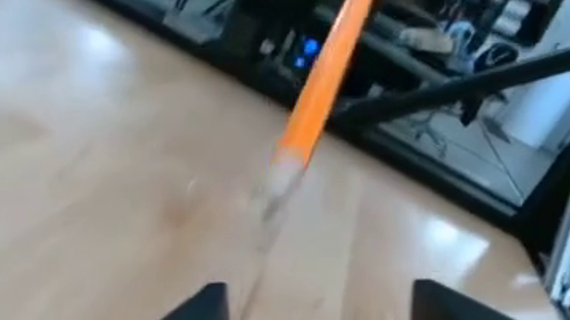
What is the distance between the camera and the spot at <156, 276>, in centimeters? 22.0cm
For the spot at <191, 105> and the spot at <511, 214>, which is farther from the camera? the spot at <511, 214>
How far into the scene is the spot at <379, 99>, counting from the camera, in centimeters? 53.8cm
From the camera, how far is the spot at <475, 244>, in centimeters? 45.7cm
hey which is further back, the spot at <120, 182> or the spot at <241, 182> the spot at <241, 182>
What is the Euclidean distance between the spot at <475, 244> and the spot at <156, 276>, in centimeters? 32.7cm
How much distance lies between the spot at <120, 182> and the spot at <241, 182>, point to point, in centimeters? 9.1cm
